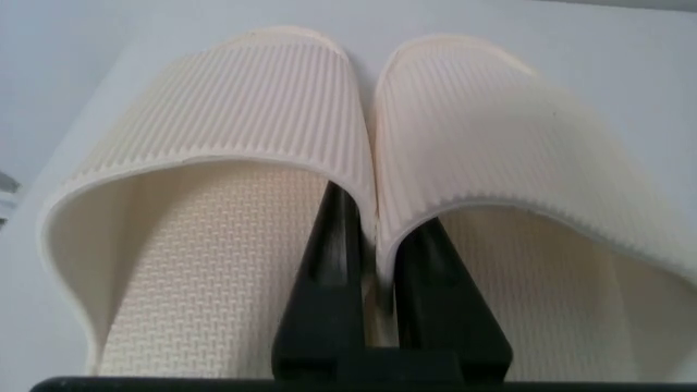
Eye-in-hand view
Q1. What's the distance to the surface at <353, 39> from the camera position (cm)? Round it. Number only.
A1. 22

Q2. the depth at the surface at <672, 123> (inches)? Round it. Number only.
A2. 7

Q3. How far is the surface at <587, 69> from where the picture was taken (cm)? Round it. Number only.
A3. 20

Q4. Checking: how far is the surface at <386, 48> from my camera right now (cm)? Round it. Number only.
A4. 21

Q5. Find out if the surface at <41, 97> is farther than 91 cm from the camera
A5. no

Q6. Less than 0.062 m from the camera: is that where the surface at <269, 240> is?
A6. no

